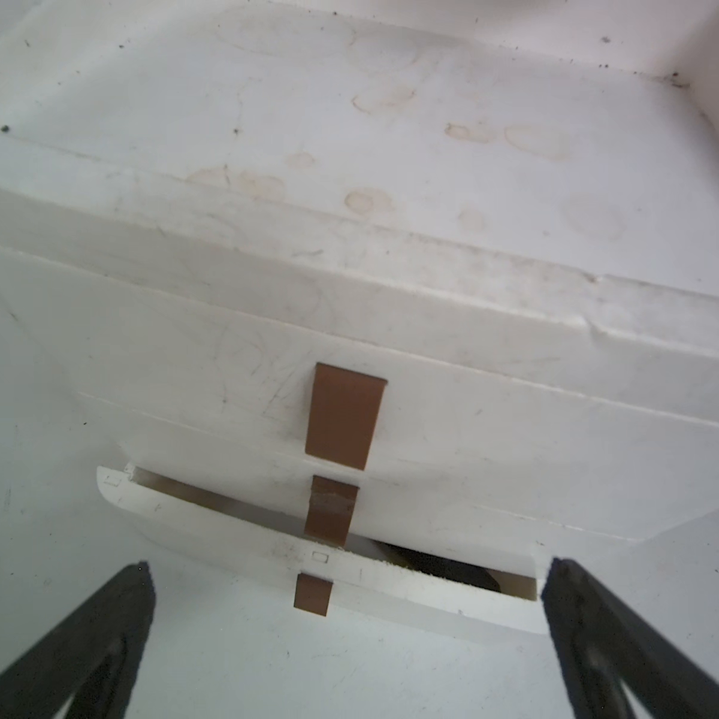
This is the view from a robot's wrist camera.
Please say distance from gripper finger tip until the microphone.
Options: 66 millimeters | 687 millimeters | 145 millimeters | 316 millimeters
145 millimeters
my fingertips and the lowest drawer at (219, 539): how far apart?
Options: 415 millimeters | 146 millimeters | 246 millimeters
146 millimeters
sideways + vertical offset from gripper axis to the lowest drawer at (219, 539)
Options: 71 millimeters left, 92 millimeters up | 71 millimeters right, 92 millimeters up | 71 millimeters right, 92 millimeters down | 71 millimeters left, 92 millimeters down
71 millimeters left, 92 millimeters down
